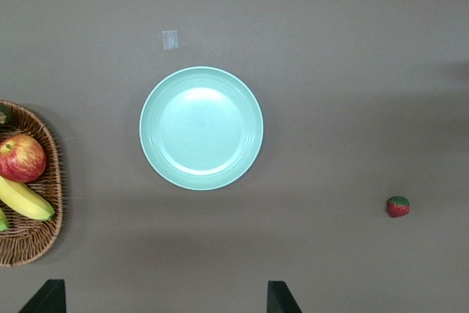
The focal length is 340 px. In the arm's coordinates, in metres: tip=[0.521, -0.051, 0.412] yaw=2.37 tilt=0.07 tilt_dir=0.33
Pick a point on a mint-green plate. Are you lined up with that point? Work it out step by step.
Mint-green plate: pixel (200, 123)
Going straight down, the gripper lands at: (191, 158)
Error right in the image ~ 0.016 m
Error up in the image ~ 0.058 m
Image right, in the arm's axes = (cos(yaw), sin(yaw)) = (cos(2.37), sin(2.37)) = (-0.717, 0.697)
Image up, in the arm's axes = (-sin(yaw), cos(yaw)) = (-0.697, -0.717)
Move = error right * image right + error up * image up = 0.016 * (-0.717, 0.697) + 0.058 * (-0.697, -0.717) = (-0.052, -0.030) m
New position = tip + move = (0.521, -0.051) + (-0.052, -0.030) = (0.469, -0.081) m
Distance to move = sqrt((-0.052)**2 + (-0.030)**2) = 0.060 m
Lined up (within 0.02 m)? 0.060 >= 0.02, so no
